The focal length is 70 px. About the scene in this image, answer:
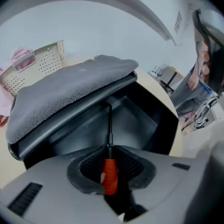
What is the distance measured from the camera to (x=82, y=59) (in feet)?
1.31

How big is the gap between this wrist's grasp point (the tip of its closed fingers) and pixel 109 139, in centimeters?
0.9

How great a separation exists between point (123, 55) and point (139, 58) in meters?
0.38

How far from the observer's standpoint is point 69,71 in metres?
0.10

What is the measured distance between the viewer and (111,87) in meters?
0.09

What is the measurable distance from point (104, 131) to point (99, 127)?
0.01 metres

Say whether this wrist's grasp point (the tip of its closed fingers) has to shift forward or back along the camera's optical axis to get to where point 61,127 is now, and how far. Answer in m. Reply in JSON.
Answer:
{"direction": "back", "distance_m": 0.051}

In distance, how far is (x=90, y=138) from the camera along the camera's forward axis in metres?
0.11

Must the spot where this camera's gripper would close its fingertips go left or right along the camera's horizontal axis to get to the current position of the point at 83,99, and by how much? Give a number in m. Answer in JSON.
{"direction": "left", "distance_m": 0.036}

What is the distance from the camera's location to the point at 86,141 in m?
0.10

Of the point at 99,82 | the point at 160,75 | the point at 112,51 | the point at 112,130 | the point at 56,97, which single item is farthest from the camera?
the point at 160,75

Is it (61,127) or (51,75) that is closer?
(61,127)

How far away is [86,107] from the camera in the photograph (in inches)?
2.86

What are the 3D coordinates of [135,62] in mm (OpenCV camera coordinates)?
(50, -104, 116)

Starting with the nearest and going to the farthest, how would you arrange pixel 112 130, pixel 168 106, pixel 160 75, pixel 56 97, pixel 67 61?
pixel 56 97 → pixel 112 130 → pixel 168 106 → pixel 67 61 → pixel 160 75

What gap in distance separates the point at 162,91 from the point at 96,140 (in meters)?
0.33

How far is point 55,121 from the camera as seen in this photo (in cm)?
5.4

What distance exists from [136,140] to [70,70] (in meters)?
0.19

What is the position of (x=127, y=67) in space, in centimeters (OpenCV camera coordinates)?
(3.0, -8.3, 10.8)

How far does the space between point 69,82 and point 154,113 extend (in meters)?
0.18

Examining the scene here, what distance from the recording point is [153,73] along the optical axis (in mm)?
1125

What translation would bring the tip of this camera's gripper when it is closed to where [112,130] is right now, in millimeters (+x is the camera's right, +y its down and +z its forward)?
(-1, -17, 16)

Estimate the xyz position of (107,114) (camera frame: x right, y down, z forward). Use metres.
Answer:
(-0.009, 0.006, 0.138)

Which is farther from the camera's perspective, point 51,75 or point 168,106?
point 168,106

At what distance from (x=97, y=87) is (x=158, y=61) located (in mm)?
1899

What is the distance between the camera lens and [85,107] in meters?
0.07

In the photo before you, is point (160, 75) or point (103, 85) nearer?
point (103, 85)
